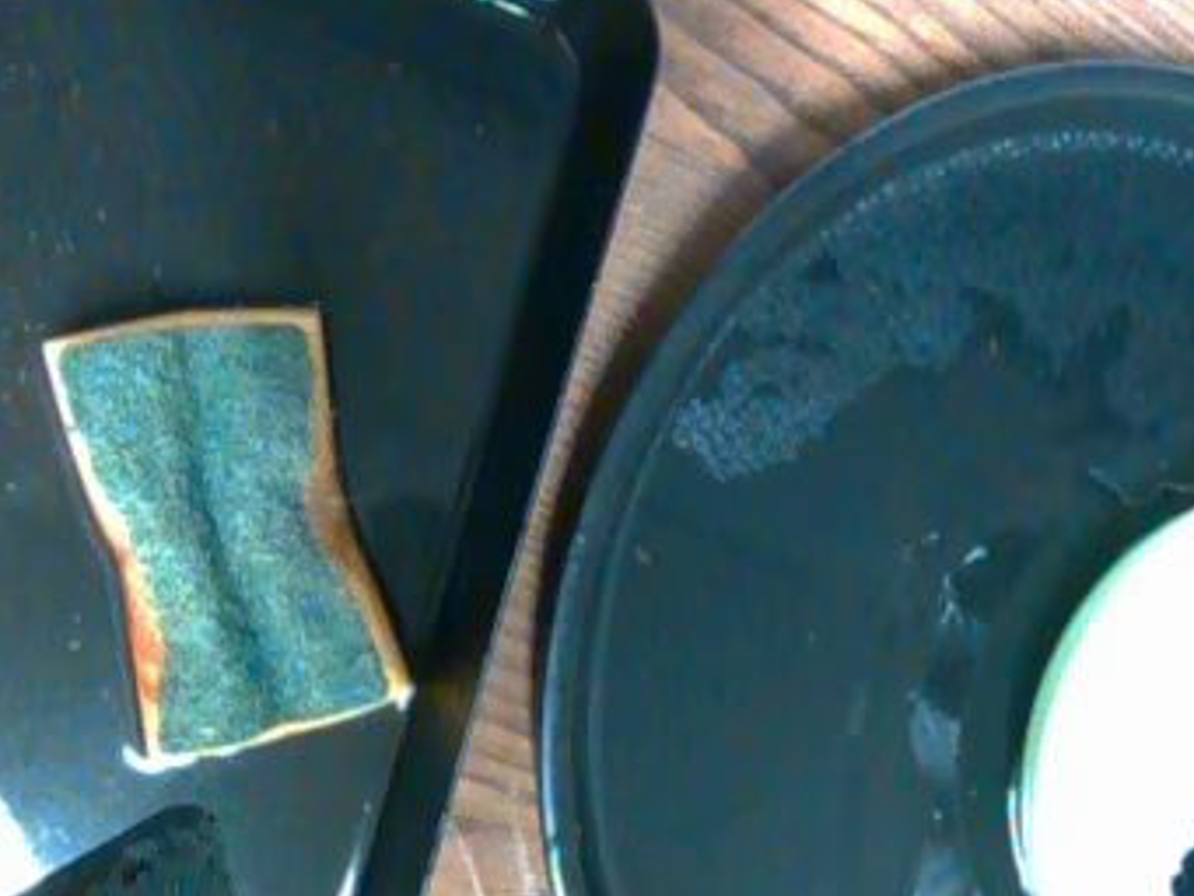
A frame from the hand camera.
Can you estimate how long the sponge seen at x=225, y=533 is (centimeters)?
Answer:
about 9.4 cm
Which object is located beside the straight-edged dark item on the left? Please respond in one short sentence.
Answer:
A dark round object with a raised rim is beside it.
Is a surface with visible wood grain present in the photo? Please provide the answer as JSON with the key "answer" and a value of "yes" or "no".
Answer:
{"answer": "yes"}
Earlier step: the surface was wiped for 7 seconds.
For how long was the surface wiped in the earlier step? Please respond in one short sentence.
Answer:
The surface was wiped for 7 seconds.
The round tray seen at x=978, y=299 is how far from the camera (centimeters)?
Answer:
about 32.7 cm
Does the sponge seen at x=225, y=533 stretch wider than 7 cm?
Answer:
no
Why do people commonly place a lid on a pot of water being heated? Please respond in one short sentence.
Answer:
A lid retains heat so that the water boils sooner.
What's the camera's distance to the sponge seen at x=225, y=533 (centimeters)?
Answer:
about 24.1 cm
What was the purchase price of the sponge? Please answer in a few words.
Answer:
Cannot be determined from the photo.
